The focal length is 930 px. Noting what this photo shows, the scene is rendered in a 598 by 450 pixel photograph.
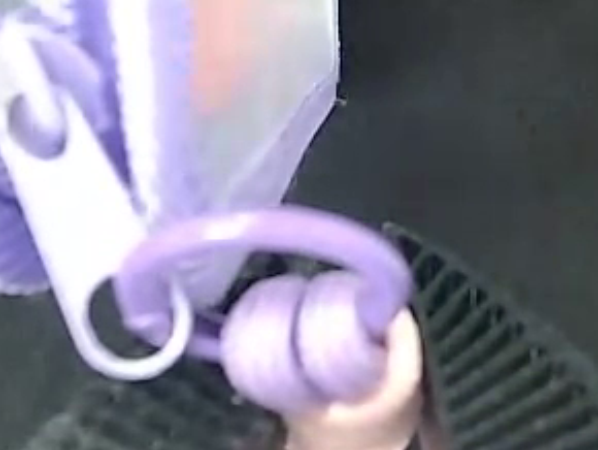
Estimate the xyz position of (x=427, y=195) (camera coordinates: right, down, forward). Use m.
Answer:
(0.040, -0.009, 0.287)

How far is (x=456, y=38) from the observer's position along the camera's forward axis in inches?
11.03

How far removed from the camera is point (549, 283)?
29.5 cm

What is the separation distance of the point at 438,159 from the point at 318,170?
3.7 cm

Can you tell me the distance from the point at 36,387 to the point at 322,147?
0.345 ft

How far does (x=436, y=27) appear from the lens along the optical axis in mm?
279

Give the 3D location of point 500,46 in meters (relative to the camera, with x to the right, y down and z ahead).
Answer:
(0.062, -0.055, 0.282)

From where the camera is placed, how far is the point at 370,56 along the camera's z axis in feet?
0.915

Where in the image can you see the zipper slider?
[60, 186]

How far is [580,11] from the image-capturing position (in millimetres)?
282

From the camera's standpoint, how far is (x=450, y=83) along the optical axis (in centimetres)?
28.2

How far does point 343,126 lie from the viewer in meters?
0.281

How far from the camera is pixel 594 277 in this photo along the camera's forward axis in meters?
0.296

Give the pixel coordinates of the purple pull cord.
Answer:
(295, 306)
